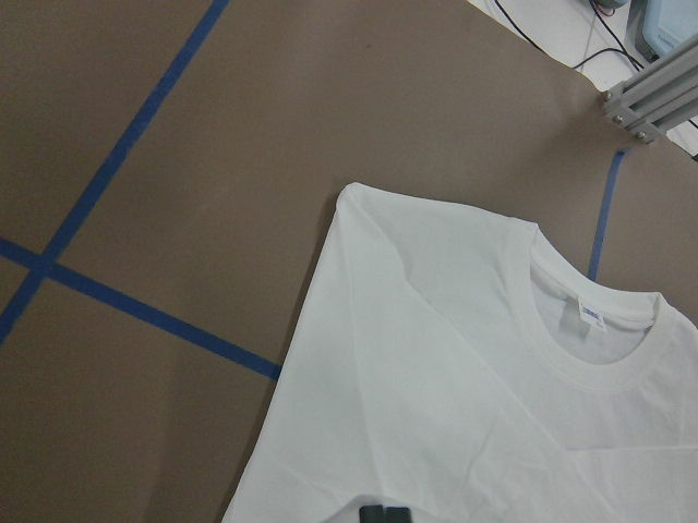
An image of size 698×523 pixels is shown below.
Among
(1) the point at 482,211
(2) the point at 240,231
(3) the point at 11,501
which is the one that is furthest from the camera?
(1) the point at 482,211

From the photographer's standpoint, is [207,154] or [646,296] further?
[646,296]

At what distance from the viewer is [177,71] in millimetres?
374

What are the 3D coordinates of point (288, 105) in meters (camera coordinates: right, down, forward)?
(-0.048, -0.126, 0.401)

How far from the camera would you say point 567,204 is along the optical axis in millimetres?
483

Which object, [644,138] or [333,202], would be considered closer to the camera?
[333,202]

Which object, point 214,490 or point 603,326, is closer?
point 214,490

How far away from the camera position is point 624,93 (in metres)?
0.504

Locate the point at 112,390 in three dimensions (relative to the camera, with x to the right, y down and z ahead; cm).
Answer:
(-14.3, 7.6, 30.7)

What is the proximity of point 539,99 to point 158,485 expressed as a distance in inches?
18.43

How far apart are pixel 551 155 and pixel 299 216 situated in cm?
26.7

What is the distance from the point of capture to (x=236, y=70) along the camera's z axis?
0.392 metres

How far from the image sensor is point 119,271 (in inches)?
12.80

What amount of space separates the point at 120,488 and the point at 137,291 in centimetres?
11.8

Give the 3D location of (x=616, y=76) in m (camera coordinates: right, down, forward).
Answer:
(0.382, -0.269, 0.724)

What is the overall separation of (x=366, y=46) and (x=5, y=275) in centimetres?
32.8

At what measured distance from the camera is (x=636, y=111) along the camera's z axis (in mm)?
507

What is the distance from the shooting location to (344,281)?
37.8cm

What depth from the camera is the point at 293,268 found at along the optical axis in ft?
1.208

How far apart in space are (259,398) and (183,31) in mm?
278

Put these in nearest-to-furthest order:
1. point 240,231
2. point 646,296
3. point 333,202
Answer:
point 240,231
point 333,202
point 646,296

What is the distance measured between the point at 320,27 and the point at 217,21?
8.6 cm

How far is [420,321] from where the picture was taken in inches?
15.48
